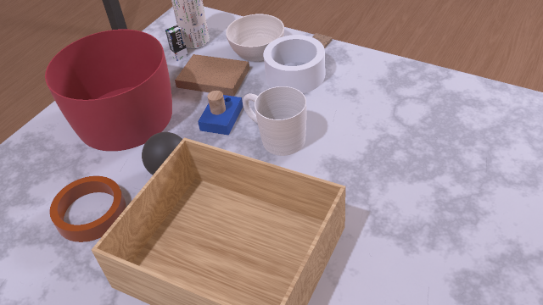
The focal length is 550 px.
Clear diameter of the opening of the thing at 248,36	4 in
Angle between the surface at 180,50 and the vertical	0 deg
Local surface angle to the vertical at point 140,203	1 deg
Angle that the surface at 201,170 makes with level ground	90 deg
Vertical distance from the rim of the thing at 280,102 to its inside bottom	3 in
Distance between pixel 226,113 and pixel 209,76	4 in
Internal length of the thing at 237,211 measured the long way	9 in
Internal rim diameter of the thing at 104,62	7 in
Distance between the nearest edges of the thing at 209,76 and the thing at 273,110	3 in
